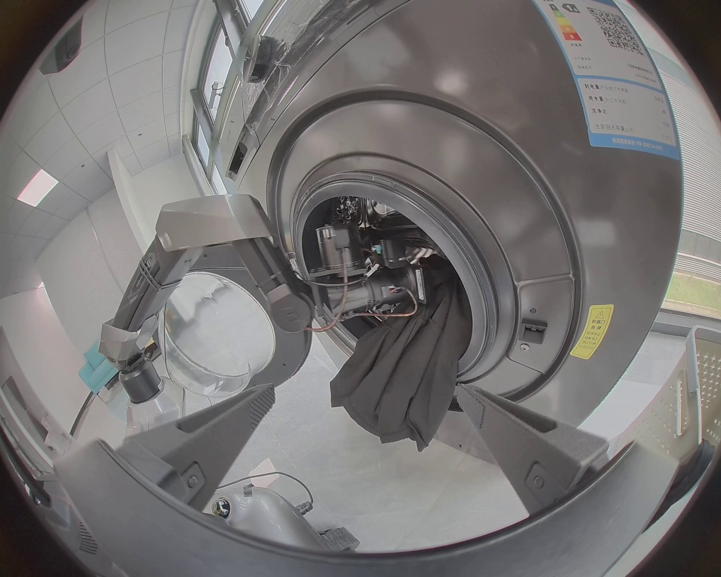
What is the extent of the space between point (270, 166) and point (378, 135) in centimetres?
18.2

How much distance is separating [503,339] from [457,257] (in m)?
0.094

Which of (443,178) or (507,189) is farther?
(443,178)

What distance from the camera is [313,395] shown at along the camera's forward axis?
2.333 feet

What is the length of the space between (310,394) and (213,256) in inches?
25.09

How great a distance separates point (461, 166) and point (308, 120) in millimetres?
150

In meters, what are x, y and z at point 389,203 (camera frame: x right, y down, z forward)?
(0.024, -0.073, 0.159)

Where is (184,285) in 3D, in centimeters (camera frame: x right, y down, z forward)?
(-37.8, -0.8, 32.9)

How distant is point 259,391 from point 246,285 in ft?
1.107

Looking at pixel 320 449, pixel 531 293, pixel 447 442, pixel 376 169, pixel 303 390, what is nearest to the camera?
pixel 531 293

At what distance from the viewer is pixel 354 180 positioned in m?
0.169

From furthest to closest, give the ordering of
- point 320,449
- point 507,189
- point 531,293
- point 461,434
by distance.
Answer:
point 320,449
point 461,434
point 531,293
point 507,189

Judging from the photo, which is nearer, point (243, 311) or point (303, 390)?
point (243, 311)

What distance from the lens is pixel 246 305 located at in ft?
1.226

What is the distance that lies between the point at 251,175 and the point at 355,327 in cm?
35.2

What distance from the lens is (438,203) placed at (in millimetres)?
135

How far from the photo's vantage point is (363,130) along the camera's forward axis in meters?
0.130

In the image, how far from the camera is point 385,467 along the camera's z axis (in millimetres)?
412

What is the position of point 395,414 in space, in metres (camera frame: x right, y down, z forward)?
(0.050, 0.186, 0.256)

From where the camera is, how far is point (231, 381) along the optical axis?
17.43 inches

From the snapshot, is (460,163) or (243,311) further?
(243,311)

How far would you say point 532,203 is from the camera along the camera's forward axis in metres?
0.087

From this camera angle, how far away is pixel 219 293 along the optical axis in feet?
1.145
